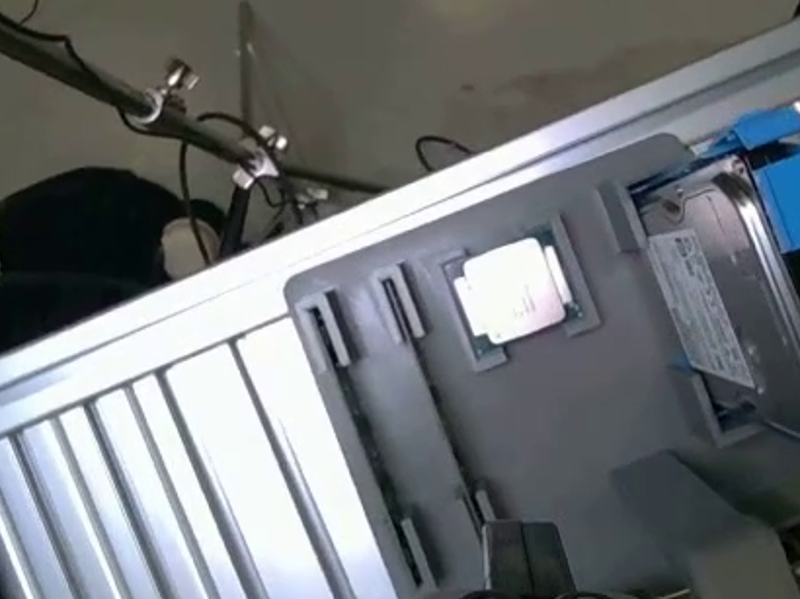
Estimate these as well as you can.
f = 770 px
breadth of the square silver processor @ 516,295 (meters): 0.050
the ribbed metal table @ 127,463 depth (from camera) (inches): 14.8
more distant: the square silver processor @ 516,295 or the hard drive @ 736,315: square silver processor
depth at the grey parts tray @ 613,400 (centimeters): 36.9
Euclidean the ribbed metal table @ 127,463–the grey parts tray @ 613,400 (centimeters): 24.0
